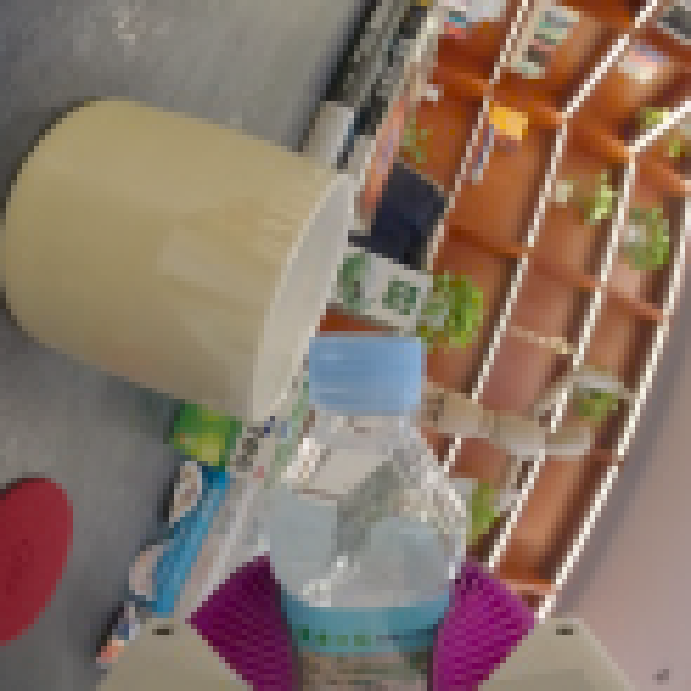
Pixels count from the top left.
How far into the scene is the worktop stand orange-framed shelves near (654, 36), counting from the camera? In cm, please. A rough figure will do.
131 cm

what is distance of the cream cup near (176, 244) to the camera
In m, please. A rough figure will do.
0.11 m

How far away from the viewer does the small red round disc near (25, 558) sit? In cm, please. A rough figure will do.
16 cm

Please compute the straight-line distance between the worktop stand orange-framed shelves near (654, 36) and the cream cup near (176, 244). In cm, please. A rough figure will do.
209 cm

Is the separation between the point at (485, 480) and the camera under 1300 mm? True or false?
false

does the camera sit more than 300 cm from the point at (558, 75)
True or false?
false

